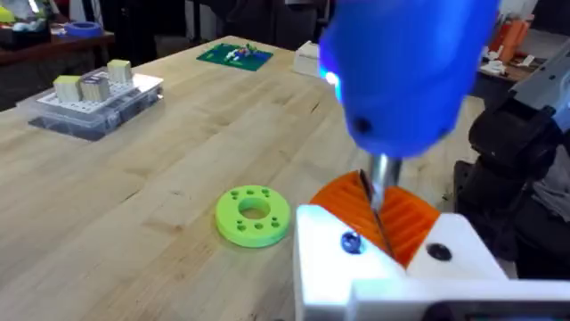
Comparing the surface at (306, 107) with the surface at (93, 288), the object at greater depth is the surface at (306, 107).
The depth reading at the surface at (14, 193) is 379mm.
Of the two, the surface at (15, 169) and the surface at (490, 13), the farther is the surface at (15, 169).
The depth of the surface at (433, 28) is 79mm.
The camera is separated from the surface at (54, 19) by 1350mm.
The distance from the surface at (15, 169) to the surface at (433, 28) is 507mm.
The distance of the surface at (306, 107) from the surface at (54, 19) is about 1300mm.
